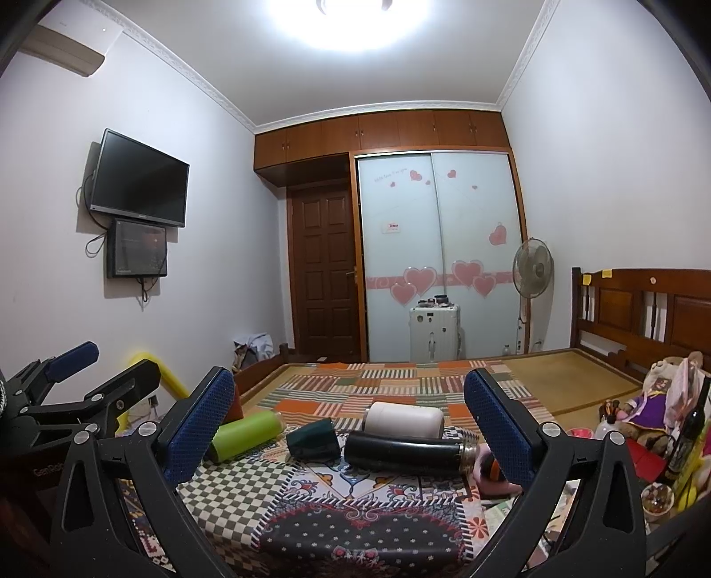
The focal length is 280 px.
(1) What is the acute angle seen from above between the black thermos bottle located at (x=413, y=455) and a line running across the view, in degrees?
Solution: 21
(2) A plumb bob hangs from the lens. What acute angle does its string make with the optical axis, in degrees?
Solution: 89
